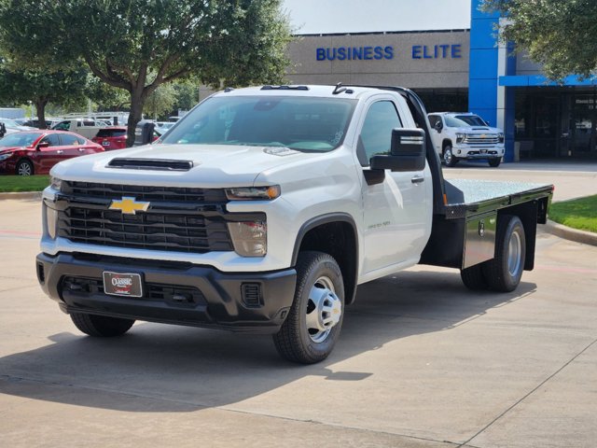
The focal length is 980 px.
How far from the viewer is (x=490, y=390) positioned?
6.34 metres

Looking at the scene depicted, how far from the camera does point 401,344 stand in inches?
302

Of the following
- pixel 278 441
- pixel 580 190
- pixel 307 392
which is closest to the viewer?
pixel 278 441

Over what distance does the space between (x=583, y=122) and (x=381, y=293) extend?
39.2 metres

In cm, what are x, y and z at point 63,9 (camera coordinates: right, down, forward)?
(-705, -643, 2955)

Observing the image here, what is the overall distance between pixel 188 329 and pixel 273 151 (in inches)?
78.3

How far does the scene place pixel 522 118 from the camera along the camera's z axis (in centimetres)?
4647

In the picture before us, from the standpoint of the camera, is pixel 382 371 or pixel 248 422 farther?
pixel 382 371

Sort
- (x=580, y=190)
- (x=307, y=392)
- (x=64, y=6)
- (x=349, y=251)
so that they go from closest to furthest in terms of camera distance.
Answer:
(x=307, y=392) → (x=349, y=251) → (x=580, y=190) → (x=64, y=6)

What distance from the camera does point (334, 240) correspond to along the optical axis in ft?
24.3

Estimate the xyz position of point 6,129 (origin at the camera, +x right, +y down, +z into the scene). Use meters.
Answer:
(-16.02, -5.20, 54.03)

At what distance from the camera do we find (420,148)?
7.52 meters

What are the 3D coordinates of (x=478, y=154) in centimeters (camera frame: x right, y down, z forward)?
(645, -250, 3534)

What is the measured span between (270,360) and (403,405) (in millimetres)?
1445

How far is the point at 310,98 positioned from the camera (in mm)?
8055

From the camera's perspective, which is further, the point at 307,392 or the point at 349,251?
the point at 349,251

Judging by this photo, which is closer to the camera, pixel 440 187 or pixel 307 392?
pixel 307 392

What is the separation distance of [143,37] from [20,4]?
3.90 m

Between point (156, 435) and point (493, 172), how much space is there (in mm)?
28598

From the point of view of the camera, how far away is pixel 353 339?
7887 millimetres

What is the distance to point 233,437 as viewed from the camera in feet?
17.4

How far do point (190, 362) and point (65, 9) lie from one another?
2447 centimetres

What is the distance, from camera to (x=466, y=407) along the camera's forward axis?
5938 mm
